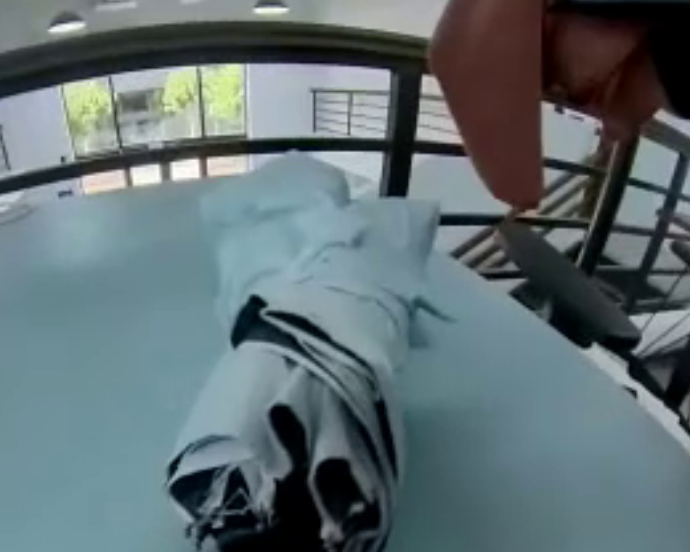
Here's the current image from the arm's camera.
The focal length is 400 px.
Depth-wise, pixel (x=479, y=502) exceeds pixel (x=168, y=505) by 31 mm.
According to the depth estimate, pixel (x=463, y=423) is 207 mm from the camera.
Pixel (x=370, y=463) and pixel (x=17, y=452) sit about 168 mm from each other.
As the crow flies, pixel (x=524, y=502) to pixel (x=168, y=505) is 159 mm.
